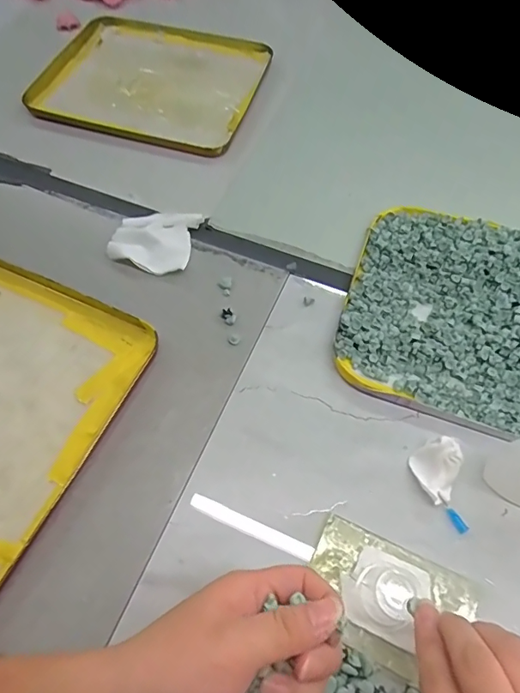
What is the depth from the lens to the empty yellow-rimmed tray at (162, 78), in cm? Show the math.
Edges: (46, 65), (247, 111)
True span across the view: about 23.6 cm
Apparent span = sqrt((247 - 46)^2 + (111 - 65)^2) = 206 px
Focal length: about 480 px
Depth = focal length * true span / apparent span = 480 * 23.6 / 206 = 55.0 cm
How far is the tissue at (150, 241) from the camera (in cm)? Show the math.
Edges: (107, 254), (205, 217)
True span across the view: about 9.8 cm
Apparent span = sqrt((205 - 107)^2 + (254 - 217)^2) = 105 px
Depth = focal length * true span / apparent span = 480 * 9.8 / 105 = 44.8 cm
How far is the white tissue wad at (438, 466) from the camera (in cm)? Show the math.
Edges: (412, 453), (449, 503)
True span across the view: about 4.5 cm
Apparent span = sqrt((449 - 412)^2 + (503 - 453)^2) = 62 px
Depth = focal length * true span / apparent span = 480 * 4.5 / 62 = 34.8 cm
